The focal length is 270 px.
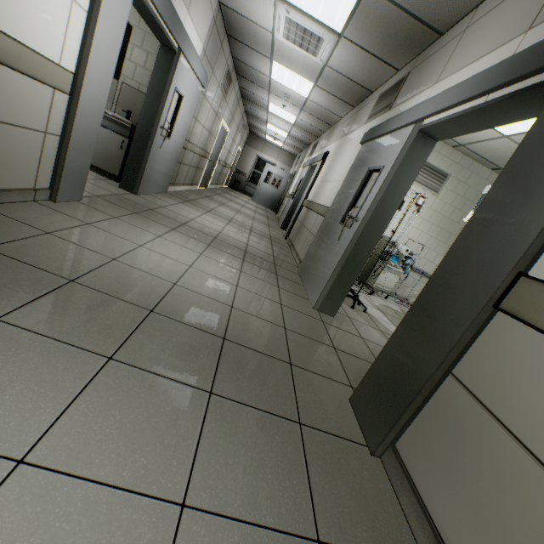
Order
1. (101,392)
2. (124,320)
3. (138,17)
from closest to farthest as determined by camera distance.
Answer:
(101,392), (124,320), (138,17)

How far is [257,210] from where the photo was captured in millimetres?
11070

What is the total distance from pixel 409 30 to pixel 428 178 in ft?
10.4

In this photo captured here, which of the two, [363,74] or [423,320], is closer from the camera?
[423,320]

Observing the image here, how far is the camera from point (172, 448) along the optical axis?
3.38 feet

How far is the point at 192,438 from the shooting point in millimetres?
1101

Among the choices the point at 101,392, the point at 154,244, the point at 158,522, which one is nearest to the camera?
the point at 158,522

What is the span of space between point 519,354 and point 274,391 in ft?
3.76

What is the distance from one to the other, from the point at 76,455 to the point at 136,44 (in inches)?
228

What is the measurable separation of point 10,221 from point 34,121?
84 cm

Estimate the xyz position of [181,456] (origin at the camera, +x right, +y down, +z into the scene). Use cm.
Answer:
(-34, 69, 102)

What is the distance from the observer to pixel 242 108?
10.5 metres

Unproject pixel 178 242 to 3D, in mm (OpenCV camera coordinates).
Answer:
(-1099, -343, 3184)

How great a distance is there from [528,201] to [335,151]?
5.33 m

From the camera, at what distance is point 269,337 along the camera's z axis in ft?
6.98

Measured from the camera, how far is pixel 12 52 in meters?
1.74

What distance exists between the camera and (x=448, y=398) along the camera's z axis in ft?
4.15

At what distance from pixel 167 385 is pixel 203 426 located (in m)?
0.26

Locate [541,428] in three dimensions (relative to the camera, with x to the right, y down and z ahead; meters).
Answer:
(0.91, 0.53, 0.92)

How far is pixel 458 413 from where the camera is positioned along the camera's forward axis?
119 centimetres

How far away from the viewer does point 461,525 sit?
102 cm

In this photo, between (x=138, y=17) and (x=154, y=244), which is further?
(x=138, y=17)
